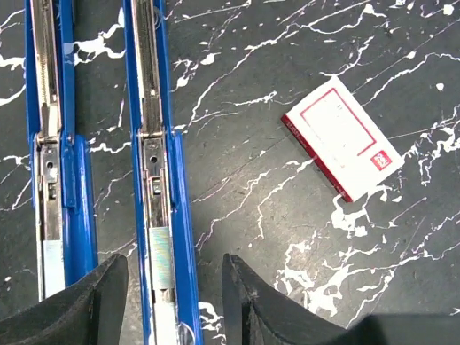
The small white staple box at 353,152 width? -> 4.1 cm
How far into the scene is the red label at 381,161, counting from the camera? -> 23.0 cm
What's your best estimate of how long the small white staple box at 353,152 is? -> 6.8 cm
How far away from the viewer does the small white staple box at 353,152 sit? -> 23.1 cm
